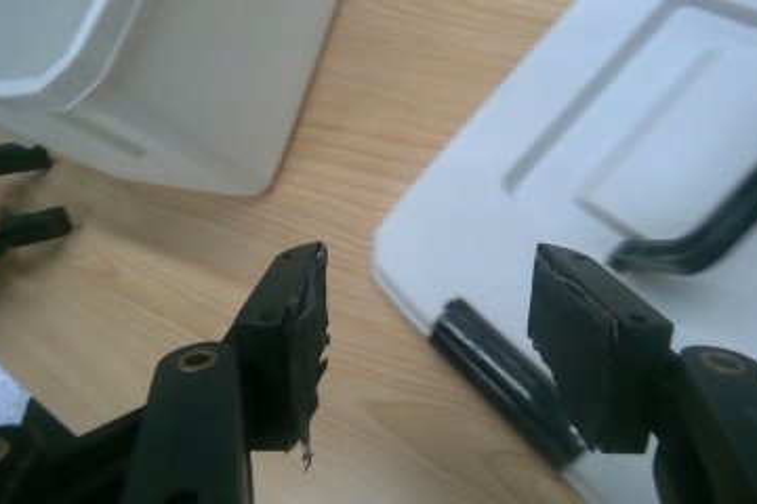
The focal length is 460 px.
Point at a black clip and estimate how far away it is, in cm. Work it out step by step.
Position in the image: (493, 368)
Opposite edges: (444, 313), (579, 454)
Size in pixels = √((579 - 444)² + (454 - 313)²) = 195 px
True size ≈ 6.7 cm
Distance from the camera = focal length × true size / size in pixels = 460 × 6.7 / 195 = 15.8 cm
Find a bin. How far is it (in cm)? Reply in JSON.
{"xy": [186, 95], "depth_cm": 20.6}
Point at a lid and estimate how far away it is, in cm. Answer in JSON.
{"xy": [579, 137], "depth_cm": 18.5}
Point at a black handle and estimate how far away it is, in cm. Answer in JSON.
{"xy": [745, 200], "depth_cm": 11.8}
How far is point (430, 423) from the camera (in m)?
0.203
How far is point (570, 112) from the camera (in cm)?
18.8
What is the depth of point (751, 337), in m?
0.143
